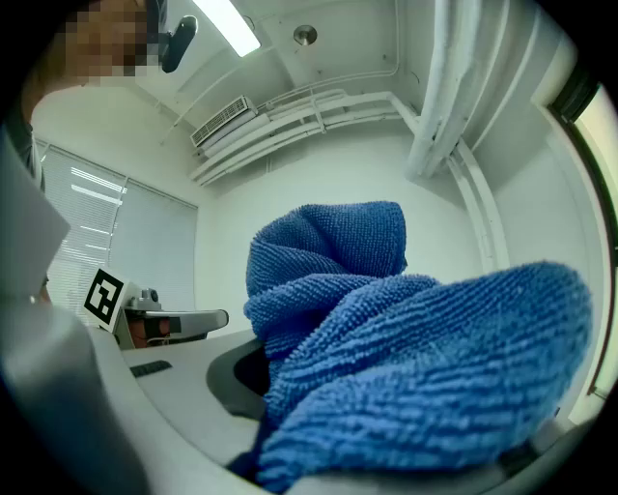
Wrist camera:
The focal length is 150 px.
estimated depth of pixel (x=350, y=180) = 1.4 metres
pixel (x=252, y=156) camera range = 1.6 metres
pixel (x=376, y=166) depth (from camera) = 1.4 metres
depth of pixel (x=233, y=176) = 2.1 metres
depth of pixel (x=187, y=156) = 1.6 metres
